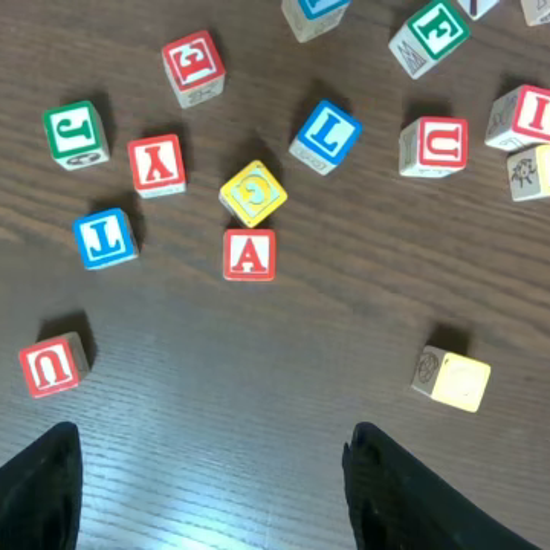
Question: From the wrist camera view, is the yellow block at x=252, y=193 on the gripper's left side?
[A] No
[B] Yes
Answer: [A]

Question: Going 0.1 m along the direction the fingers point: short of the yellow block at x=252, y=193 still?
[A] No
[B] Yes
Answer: [B]

